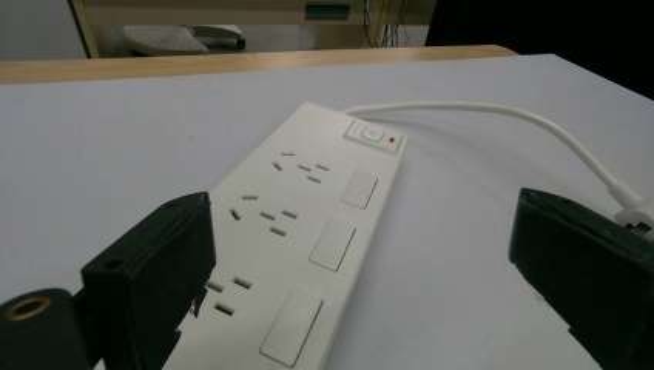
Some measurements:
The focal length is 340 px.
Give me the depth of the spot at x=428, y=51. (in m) about 0.525 meters
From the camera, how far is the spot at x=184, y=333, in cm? about 12.0 centimeters
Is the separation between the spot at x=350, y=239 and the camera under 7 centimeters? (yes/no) no
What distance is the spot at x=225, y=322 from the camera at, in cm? about 12.6 centimeters
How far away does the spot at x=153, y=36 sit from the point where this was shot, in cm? about 161.9 centimeters
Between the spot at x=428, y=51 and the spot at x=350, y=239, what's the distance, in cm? about 45.5 centimeters
